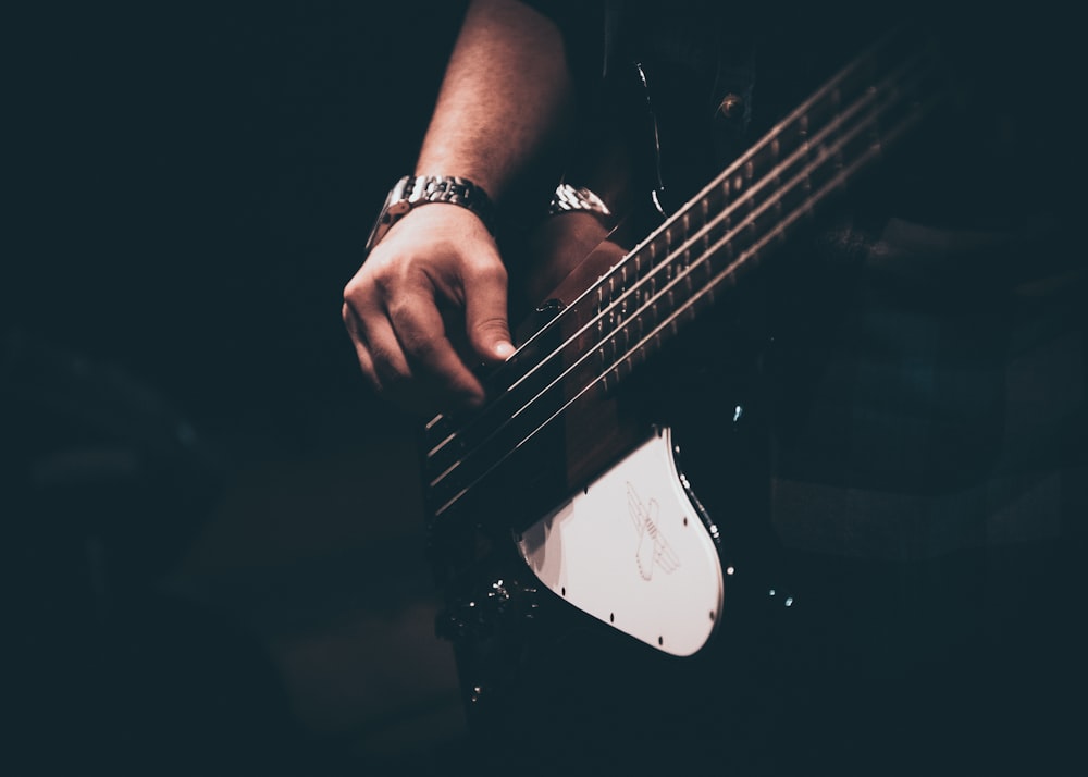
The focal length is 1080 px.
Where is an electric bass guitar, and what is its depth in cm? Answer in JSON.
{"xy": [646, 394], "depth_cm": 66.3}
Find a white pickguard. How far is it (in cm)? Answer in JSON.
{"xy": [633, 552], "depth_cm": 67.6}
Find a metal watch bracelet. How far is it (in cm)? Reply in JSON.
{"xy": [430, 194], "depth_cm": 78.0}
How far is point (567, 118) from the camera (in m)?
0.825
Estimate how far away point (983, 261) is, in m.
0.590
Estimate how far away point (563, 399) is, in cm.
71.4
